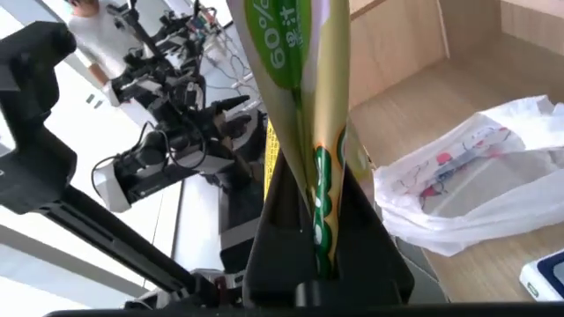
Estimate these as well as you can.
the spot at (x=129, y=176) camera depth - 72.4 centimeters
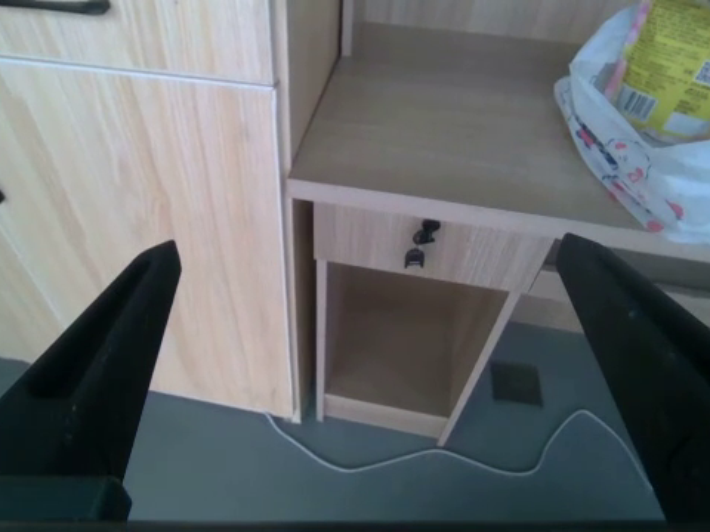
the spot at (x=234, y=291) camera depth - 72.1 centimeters
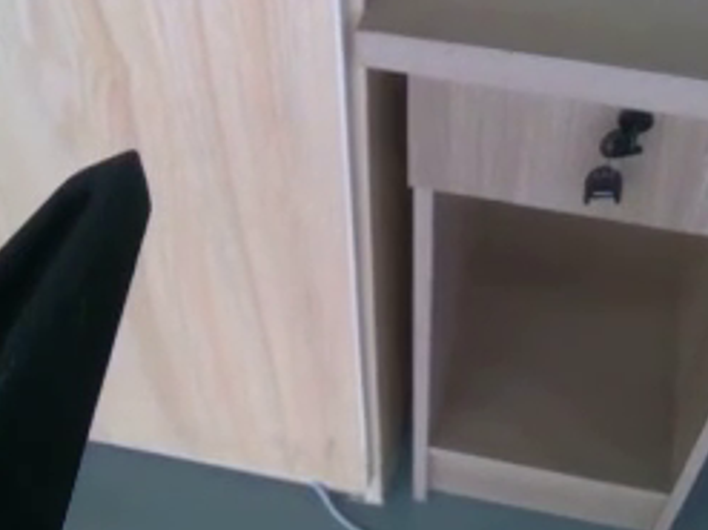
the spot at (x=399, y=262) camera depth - 80.6 centimeters
